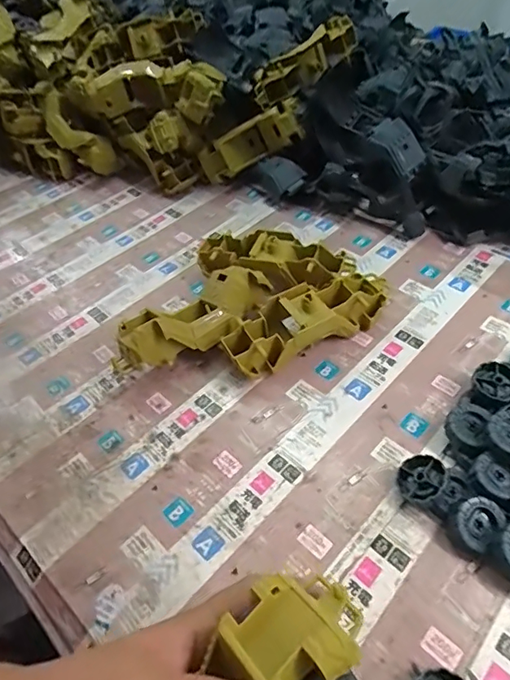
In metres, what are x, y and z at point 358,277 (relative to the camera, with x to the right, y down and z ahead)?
(0.108, -0.065, 0.498)

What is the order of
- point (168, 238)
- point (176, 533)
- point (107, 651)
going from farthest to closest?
point (168, 238) > point (176, 533) > point (107, 651)

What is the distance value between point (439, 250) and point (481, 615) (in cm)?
39.4

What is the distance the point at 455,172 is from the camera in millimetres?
524

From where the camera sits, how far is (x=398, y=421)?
0.419 meters

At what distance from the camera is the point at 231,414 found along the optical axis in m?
0.437

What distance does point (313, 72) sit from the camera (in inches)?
26.09

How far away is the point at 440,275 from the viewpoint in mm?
543

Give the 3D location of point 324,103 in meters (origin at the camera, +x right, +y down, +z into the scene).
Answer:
(0.092, -0.311, 0.626)

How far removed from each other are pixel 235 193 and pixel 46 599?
1.820ft

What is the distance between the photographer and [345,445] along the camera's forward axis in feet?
1.334

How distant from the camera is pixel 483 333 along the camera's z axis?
478mm

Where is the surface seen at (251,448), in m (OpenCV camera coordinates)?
(-0.003, 0.094, 0.414)

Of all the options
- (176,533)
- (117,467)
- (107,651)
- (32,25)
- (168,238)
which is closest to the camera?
(107,651)

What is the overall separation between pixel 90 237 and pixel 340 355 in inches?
15.69

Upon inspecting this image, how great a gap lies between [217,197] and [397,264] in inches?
11.42

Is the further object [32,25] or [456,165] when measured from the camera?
[32,25]

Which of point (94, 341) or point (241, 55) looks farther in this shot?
point (241, 55)

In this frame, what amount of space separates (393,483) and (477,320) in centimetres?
21.0

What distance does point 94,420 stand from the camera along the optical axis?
0.448 m

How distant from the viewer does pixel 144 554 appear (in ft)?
1.184

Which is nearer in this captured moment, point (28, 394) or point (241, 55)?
point (28, 394)

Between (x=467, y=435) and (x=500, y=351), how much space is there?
12.5 centimetres
